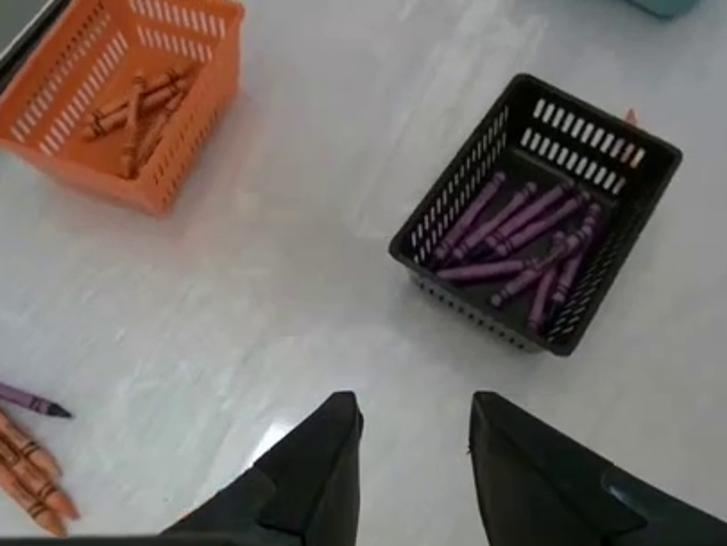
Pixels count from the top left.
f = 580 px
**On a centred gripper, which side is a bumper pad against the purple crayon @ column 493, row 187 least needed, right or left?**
Left.

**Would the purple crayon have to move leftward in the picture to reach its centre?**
Yes.

